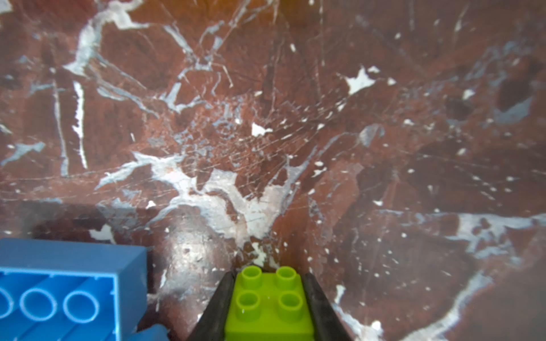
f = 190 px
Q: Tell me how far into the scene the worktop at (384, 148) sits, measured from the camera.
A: Roughly 9.2 cm
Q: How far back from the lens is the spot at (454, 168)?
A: Roughly 9.4 cm
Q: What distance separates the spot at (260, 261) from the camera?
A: Roughly 9.8 cm
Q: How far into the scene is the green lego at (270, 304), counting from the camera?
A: Roughly 7.9 cm
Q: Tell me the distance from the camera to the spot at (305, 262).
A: Roughly 9.9 cm
